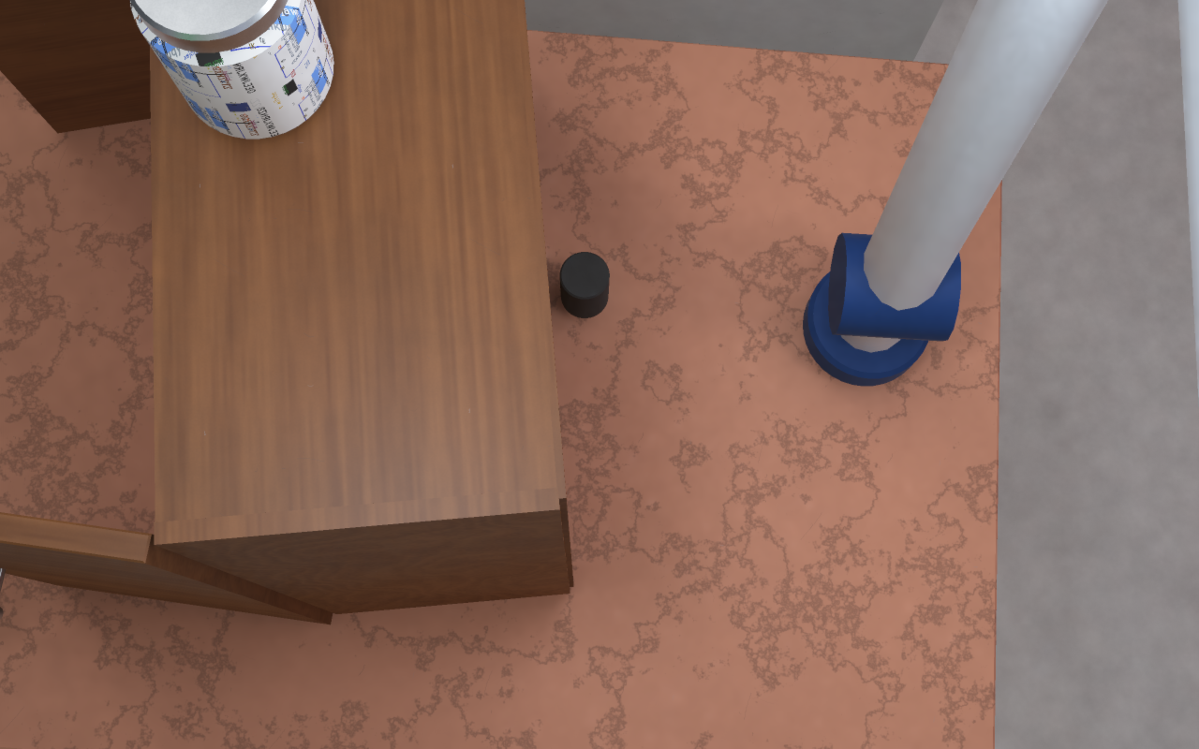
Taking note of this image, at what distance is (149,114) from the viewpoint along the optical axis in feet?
3.908

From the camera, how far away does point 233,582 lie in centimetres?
78.9

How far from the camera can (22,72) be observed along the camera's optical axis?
1.086 metres

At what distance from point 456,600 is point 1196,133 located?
70.7 centimetres

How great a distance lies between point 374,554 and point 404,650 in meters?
0.373

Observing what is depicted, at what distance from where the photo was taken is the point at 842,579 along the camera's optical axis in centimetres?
111.1

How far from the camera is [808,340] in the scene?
3.742ft

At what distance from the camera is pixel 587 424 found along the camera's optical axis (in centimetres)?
114.0

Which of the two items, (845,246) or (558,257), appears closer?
(845,246)

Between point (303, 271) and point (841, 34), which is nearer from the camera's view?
point (303, 271)

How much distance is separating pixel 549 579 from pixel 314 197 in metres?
0.390

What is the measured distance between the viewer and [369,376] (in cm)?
65.4

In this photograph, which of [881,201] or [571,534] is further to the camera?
[881,201]

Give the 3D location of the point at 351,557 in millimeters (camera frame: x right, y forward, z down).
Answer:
(-136, 746, 101)

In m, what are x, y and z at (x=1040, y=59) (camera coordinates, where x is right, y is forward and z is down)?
(0.232, 0.714, -0.166)

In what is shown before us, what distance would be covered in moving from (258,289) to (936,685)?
0.678 metres

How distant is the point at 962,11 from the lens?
2205mm

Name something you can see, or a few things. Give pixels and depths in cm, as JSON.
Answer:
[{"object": "cylinder", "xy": [584, 285], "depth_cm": 110.8}]
